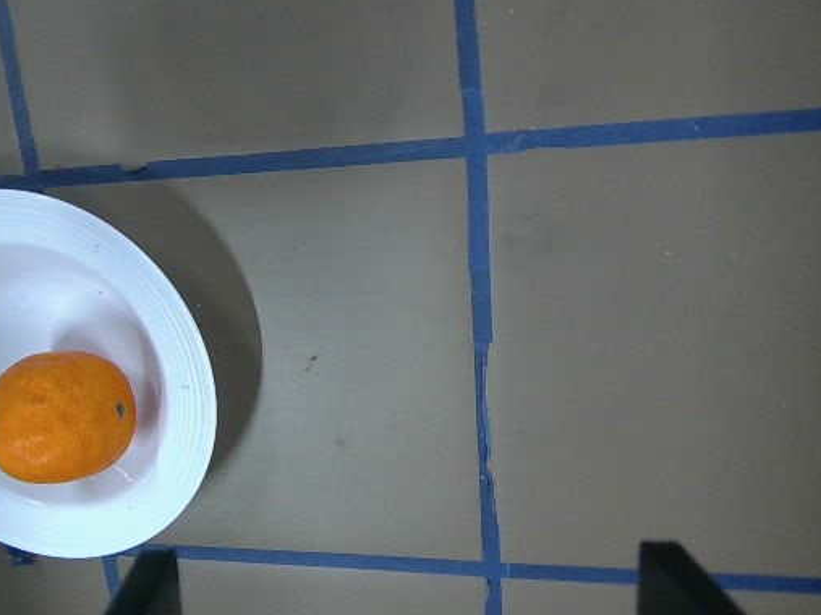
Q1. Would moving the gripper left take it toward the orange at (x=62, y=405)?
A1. yep

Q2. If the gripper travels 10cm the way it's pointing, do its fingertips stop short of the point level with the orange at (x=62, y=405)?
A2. yep

